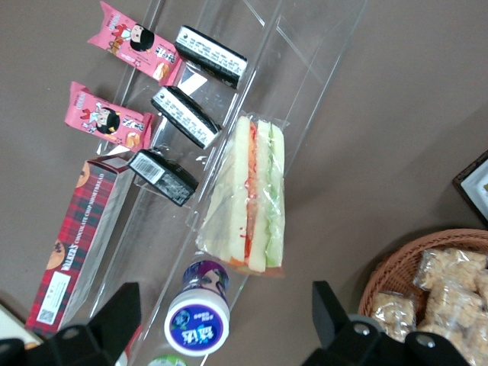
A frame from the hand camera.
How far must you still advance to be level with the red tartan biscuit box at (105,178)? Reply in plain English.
That'd be 19.4 centimeters.

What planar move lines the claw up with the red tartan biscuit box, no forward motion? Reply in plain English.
Shift it 15.8 centimeters to the left and 3.4 centimeters up.

